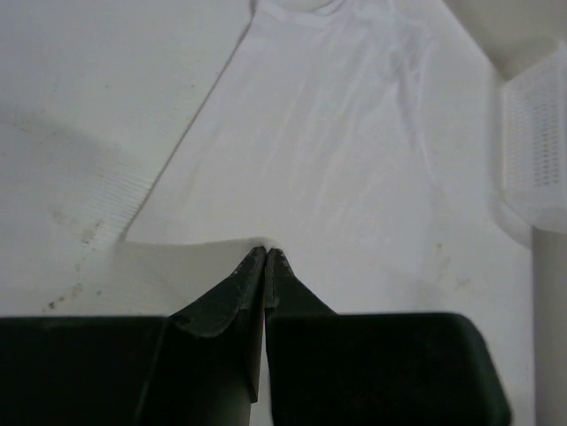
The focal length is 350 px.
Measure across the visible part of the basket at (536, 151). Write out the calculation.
True span ≈ 31.6 cm
Opposite edges: (534, 64), (534, 225)
Apparent span = 225 - 64 = 161 px
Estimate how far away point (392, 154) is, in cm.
42.6
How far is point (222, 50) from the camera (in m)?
0.298
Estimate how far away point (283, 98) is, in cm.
33.2
